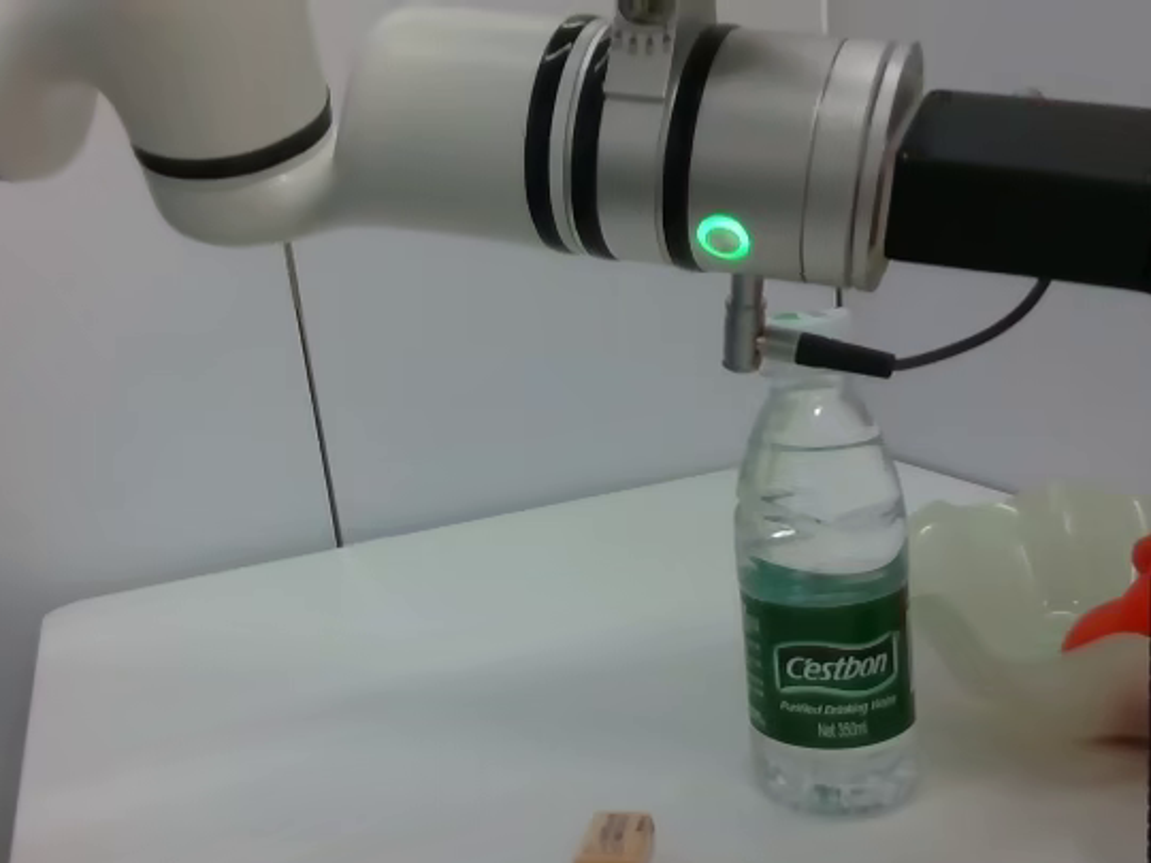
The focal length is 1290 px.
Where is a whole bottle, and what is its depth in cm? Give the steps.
Pixel: (823, 608)
Opposite edges: (813, 378), (833, 812)
Size in the image = sqrt((833 - 813)^2 + (812 - 378)^2) = 434 px
Physical size ≈ 15.5 cm
Depth = focal length * physical size / size in the image = 1290 * 15.5 / 434 = 46.1 cm
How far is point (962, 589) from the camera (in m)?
0.593
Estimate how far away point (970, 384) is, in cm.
85.8
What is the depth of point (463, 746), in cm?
56.2
